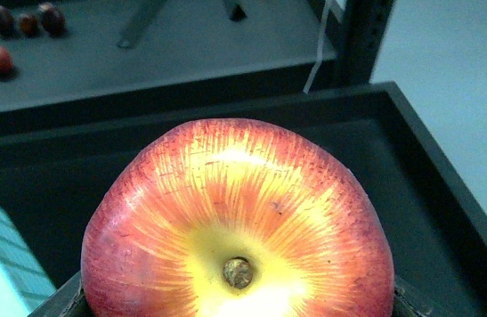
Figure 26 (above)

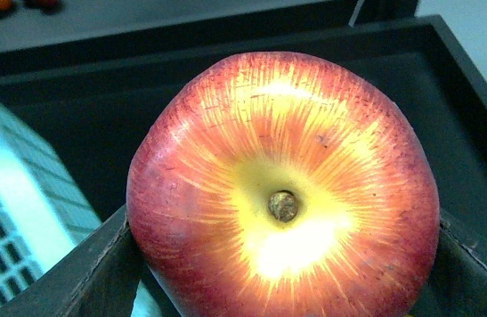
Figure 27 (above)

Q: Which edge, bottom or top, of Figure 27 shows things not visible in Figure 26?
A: Bottom
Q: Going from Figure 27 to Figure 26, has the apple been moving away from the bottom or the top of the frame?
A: The top
